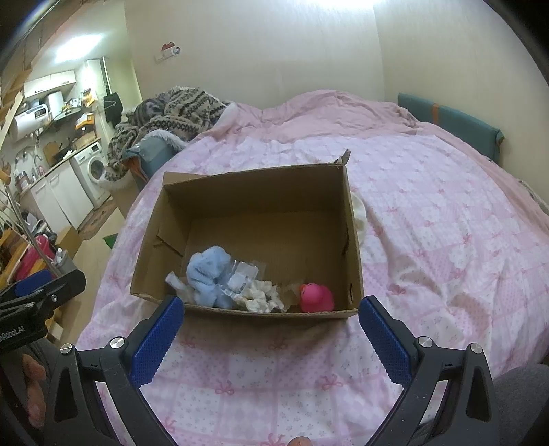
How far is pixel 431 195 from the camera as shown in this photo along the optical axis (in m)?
0.411

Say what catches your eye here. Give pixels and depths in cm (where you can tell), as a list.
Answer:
- clear packet (245, 271)
- open cardboard box (350, 220): 22.6 cm
- pink rubber duck (316, 297): 25.0 cm
- light blue plush (209, 271): 26.2 cm
- white cloth (263, 295): 24.9 cm
- teal cushion (450, 120)

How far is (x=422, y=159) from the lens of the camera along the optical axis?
0.577 metres

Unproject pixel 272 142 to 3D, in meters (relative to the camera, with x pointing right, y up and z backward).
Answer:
(0.000, 0.436, -0.901)

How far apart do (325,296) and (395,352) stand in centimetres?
19.8

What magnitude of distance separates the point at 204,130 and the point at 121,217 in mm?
1503

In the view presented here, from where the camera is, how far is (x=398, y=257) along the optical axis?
0.310m

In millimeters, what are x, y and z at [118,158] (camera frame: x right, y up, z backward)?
(-709, 364, -726)

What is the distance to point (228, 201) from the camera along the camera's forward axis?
1.113 ft

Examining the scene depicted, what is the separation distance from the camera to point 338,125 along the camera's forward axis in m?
1.041

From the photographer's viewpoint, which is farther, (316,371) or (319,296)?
(319,296)

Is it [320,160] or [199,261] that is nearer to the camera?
[199,261]

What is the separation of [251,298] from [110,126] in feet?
11.431

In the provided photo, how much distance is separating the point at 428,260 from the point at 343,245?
0.538 ft

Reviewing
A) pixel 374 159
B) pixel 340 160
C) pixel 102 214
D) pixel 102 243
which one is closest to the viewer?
pixel 340 160

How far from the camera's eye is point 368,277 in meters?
0.305

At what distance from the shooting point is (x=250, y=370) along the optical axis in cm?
22.0

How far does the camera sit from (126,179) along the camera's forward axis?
710 mm
